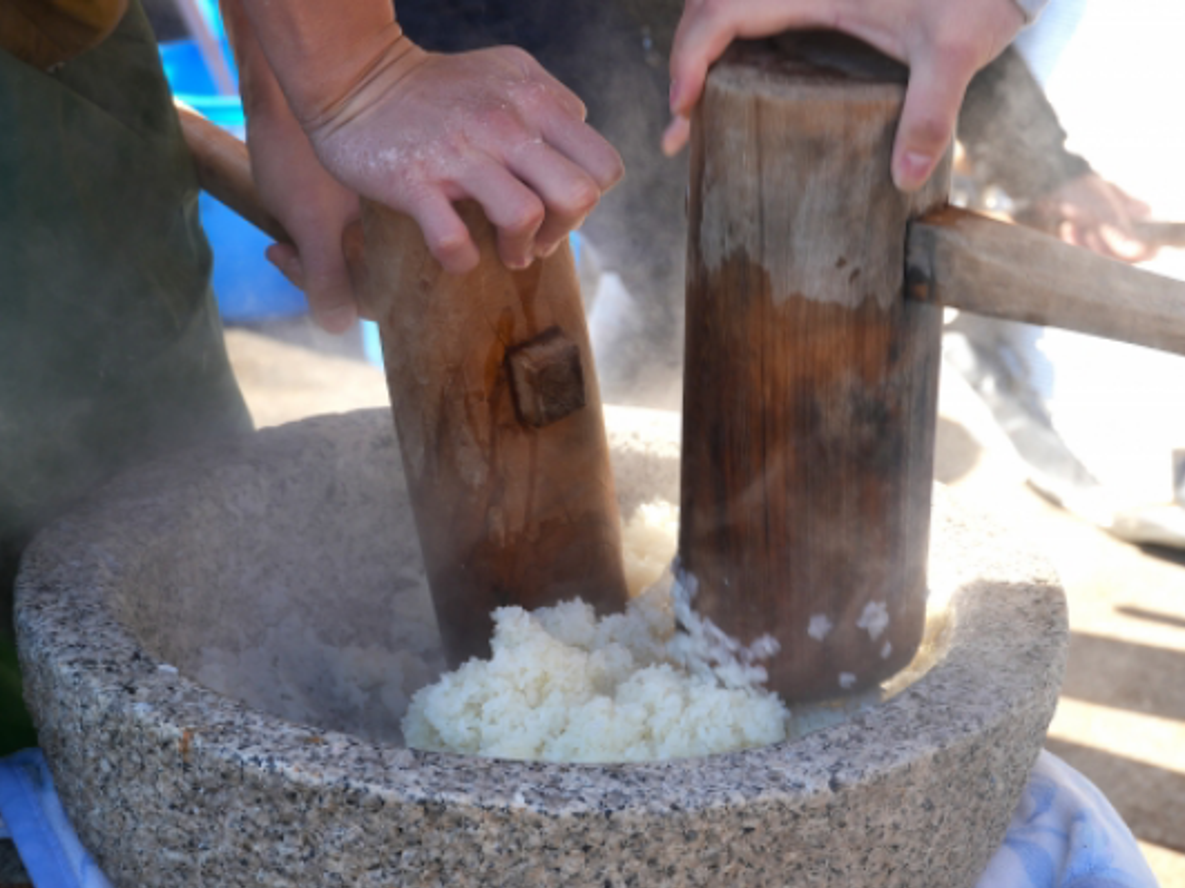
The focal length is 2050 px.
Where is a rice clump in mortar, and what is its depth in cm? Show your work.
Pixel: (599, 688)
Edges: (411, 701), (777, 697)
Size in pixels = sqrt((777 - 411)^2 + (701 - 697)^2) = 366 px
Actual size ≈ 19.3 cm
Depth = focal length * actual size / size in pixels = 2050 * 19.3 / 366 = 108.1 cm
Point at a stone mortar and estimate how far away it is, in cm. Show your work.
Pixel: (498, 840)
Edges: (34, 697), (989, 848)
Size in pixels = sqrt((989 - 34)^2 + (848 - 697)^2) = 967 px
Actual size ≈ 46.4 cm
Depth = focal length * actual size / size in pixels = 2050 * 46.4 / 967 = 98.4 cm
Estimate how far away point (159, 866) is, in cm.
99.6
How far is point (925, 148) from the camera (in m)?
0.96
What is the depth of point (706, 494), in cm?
107.5
